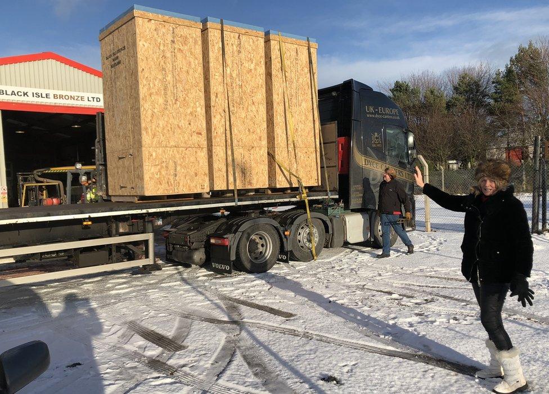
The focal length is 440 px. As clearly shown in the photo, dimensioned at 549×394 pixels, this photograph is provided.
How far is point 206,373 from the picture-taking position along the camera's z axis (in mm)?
3742

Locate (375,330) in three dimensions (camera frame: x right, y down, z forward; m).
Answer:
(1.05, 1.39, 4.63)

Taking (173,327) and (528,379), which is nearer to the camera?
(528,379)

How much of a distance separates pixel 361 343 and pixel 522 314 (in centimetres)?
207

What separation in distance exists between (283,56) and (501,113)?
31.2 meters

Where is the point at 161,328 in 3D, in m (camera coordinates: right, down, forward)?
(-1.24, 1.44, 4.86)

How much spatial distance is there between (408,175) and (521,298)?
285 inches

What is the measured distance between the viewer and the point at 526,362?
379cm

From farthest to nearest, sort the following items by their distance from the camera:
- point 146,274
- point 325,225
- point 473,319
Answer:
point 325,225, point 146,274, point 473,319

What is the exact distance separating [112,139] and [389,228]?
538 cm

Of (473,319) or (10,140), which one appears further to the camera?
(10,140)

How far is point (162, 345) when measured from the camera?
438cm

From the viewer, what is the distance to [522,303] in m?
3.27

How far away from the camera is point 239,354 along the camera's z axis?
162 inches

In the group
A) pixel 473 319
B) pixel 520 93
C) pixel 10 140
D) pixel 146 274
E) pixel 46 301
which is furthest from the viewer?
pixel 520 93

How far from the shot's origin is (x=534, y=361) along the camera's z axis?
3.80 m

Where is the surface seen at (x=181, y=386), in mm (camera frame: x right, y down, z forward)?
(-733, 1496, 3498)

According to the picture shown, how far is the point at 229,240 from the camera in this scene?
7.14 m

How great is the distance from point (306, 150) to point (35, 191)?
9.90m

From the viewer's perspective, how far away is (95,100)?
16.8 metres

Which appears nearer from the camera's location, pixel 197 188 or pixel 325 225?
pixel 197 188

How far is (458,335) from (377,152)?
18.5 feet

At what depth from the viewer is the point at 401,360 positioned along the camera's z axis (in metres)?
3.89
